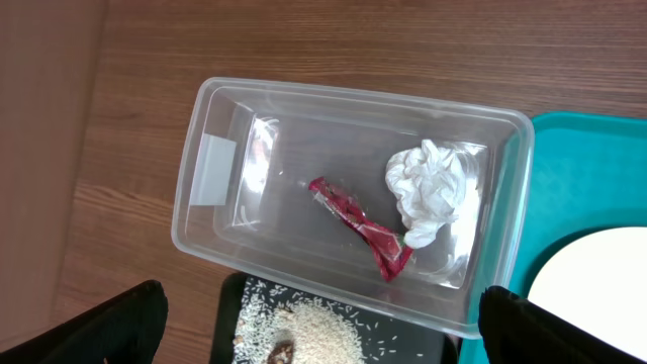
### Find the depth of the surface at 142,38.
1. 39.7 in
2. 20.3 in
2. 20.3 in

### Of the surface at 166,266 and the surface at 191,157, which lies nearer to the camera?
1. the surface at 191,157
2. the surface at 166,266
1. the surface at 191,157

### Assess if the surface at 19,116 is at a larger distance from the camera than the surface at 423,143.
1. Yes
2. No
1. Yes

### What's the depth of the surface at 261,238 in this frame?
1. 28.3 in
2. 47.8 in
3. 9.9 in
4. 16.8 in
4. 16.8 in

